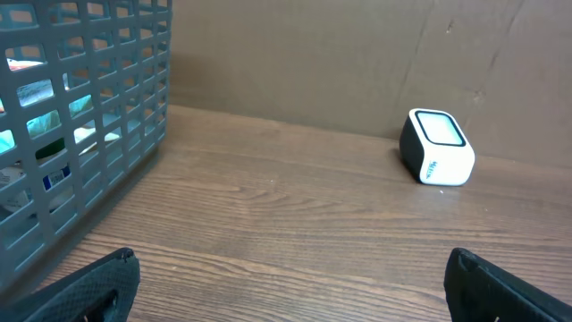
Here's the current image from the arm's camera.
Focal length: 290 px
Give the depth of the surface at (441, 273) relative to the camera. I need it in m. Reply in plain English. That's 0.088 metres.
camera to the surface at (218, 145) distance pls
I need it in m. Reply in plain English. 0.502 metres from the camera.
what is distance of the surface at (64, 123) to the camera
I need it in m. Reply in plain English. The camera is 0.218 metres from the surface at (64, 123).
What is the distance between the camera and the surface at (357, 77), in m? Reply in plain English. I'd estimate 0.573 metres.
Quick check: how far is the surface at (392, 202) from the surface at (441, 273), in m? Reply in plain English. About 0.349 metres apart.
